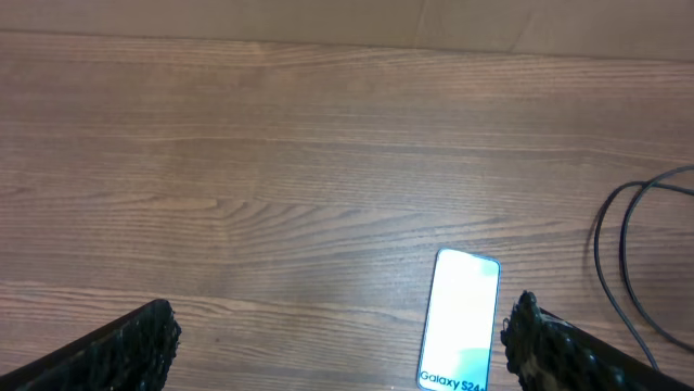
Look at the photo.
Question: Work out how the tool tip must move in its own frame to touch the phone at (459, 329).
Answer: Right by 0.127 m; down by 0.241 m; forward by 0.223 m

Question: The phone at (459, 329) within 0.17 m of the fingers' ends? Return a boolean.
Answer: False

